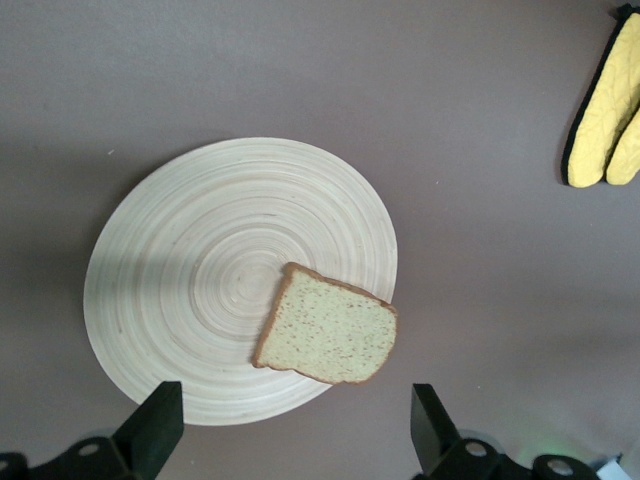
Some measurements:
Looking at the mitts at (606, 110) and the bread at (328, 326), the camera sits closer to the bread.
The photo places the plate at (189, 269) at a depth of 36.0 centimetres.
Measured across, the bread at (328, 326) comes to 14.1 centimetres.
